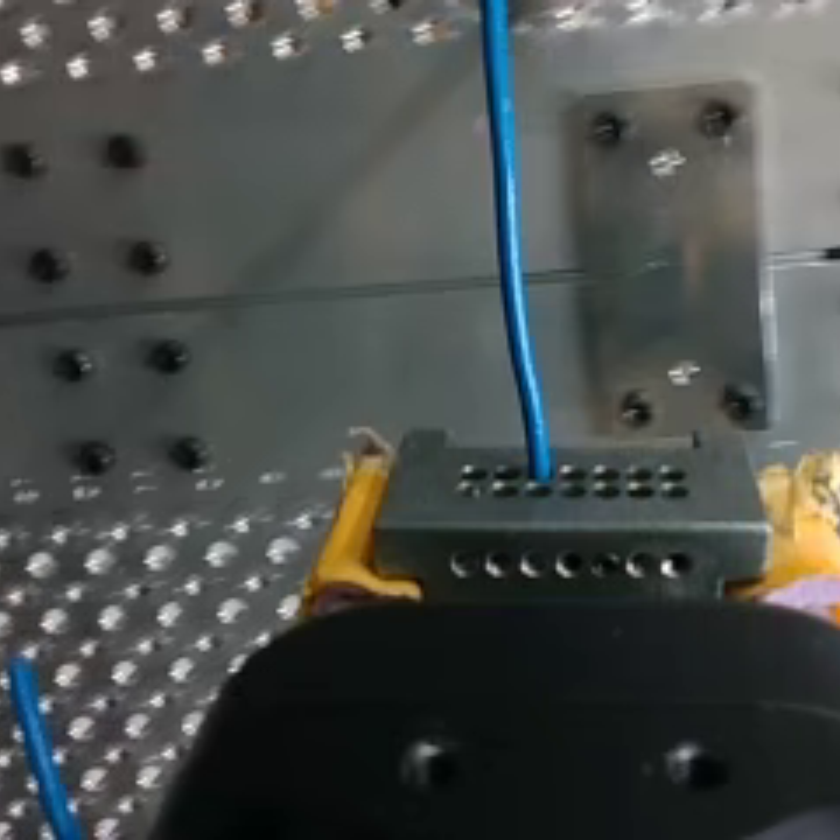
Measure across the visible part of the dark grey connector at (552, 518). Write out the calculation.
Real span ≈ 4.3 cm
Endpoints: (379, 514), (768, 524)
Span in the image = √((768 − 379)² + (524 − 514)²) = 389 px
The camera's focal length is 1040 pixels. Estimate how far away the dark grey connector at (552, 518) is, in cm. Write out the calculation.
Depth = focal length × real span / span in the image = 1040 × 4.3 / 389 = 11.5 cm
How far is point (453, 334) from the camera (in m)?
0.32
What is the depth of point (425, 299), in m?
0.31
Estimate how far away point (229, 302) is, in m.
0.32
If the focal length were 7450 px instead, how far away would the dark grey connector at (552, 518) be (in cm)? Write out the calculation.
Depth = focal length × real span / span in the image = 7450 × 4.3 / 389 = 82.4 cm
